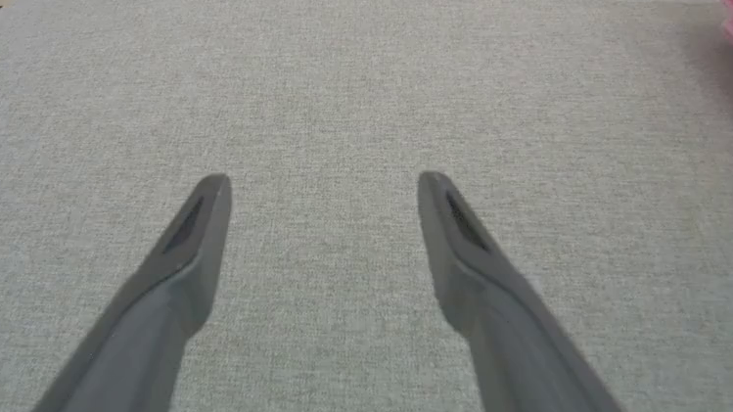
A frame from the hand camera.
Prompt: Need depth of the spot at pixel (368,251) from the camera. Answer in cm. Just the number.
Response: 20.8

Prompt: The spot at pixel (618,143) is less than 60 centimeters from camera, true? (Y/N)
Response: Y

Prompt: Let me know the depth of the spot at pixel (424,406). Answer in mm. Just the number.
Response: 179

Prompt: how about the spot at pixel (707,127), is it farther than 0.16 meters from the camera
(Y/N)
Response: Y

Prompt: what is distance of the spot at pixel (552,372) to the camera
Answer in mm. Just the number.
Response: 70

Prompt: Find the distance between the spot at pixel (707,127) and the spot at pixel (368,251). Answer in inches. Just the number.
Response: 7.0

